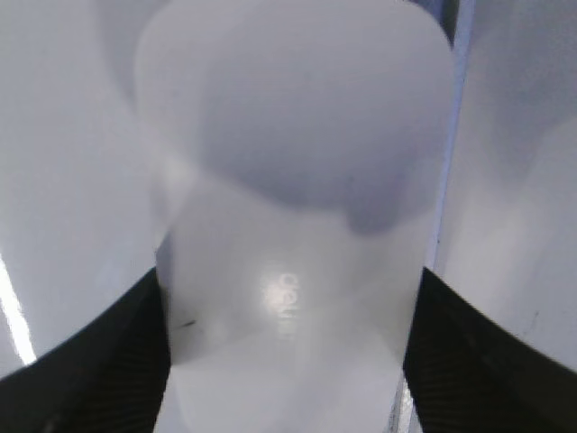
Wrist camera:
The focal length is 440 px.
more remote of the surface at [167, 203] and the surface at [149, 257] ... the surface at [149, 257]
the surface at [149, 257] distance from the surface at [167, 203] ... 7.2 centimetres
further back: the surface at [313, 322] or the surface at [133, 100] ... the surface at [133, 100]
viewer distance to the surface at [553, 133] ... 15.3 centimetres
